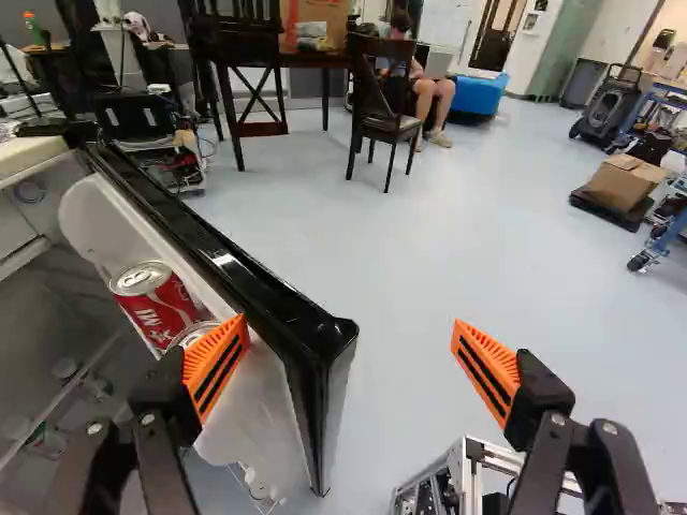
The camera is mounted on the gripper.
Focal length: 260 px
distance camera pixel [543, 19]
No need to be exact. Roughly 4.8 m.
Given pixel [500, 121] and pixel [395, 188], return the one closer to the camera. Pixel [395, 188].
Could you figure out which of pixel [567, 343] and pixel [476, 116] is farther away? Pixel [476, 116].
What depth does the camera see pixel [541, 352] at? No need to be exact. Roughly 1.1 m.
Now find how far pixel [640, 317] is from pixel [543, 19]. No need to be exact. Roughly 6.7 m.
